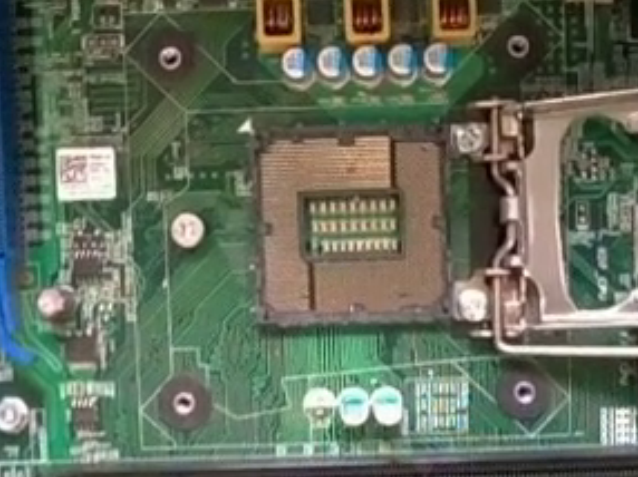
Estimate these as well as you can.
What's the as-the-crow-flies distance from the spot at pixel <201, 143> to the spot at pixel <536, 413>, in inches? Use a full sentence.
The spot at pixel <536, 413> lies at a distance from the spot at pixel <201, 143> of about 3.7 inches.
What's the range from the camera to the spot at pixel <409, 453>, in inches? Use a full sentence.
Judging by eye, the spot at pixel <409, 453> is 7.5 inches from the camera.
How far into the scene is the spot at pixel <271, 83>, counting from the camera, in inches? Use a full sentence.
The depth at the spot at pixel <271, 83> is 7.7 inches.
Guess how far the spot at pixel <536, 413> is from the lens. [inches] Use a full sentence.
From the lens, the spot at pixel <536, 413> is about 7.5 inches away.
